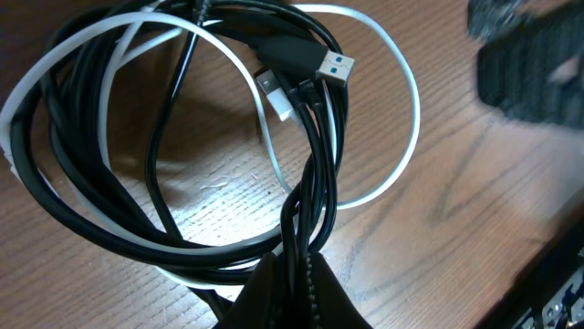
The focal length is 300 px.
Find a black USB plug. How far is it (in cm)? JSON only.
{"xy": [295, 55], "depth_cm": 11.9}
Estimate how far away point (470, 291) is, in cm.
27.8
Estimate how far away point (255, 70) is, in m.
0.146
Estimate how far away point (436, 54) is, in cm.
19.5
